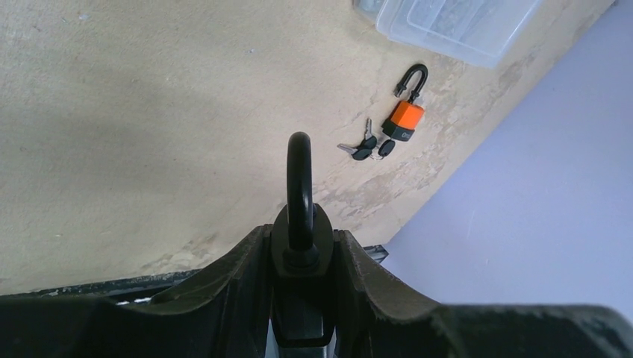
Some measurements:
Compare the depth of the black padlock at (x=300, y=242) and the point at (x=21, y=126); which is closer to the camera? Answer in JSON. -> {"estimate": "black padlock at (x=300, y=242)"}
Compare the depth of the table at (x=149, y=111) and the orange padlock at (x=407, y=119); which is closer to the camera? Answer in JSON. -> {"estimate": "table"}
Compare the depth of the point at (x=280, y=51) and the point at (x=247, y=168); which is closer to the camera? Answer in JSON. -> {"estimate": "point at (x=280, y=51)"}
Compare the depth of the point at (x=372, y=83) and the point at (x=602, y=113); which is closer to the camera? Answer in JSON. -> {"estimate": "point at (x=372, y=83)"}
Compare the depth of the point at (x=368, y=161) and the point at (x=331, y=274); which is closer to the camera? Answer in JSON. -> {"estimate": "point at (x=331, y=274)"}
